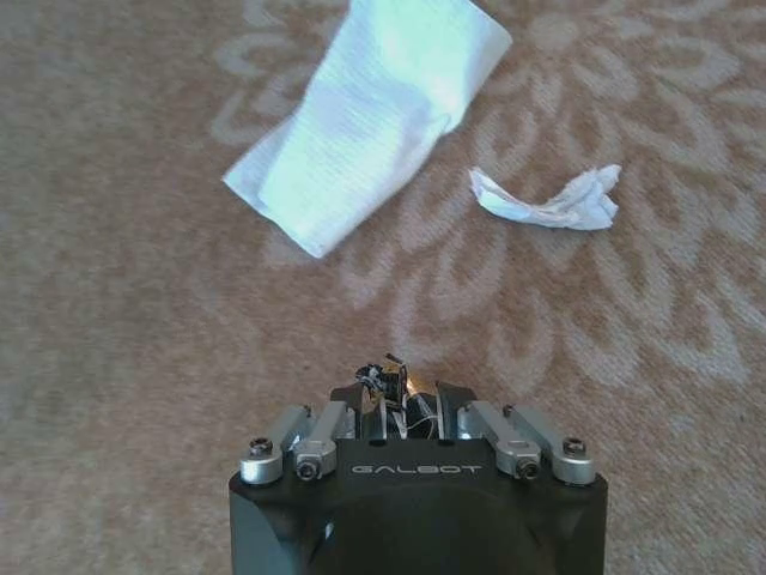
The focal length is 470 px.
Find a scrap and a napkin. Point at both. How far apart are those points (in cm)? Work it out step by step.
Scrap: pixel (579, 212), depth ≈ 25.0 cm
Napkin: pixel (365, 120), depth ≈ 26.5 cm
Difference across the image ≈ 12.8 cm
Depth difference = 26.5 − 25.0 = 1.5 cm
Distance = √(difference across the image² + depth difference²) = √(12.8² + 1.5²) = 12.9 cm
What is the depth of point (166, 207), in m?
0.293
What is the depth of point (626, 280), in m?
0.250
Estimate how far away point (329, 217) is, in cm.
26.5
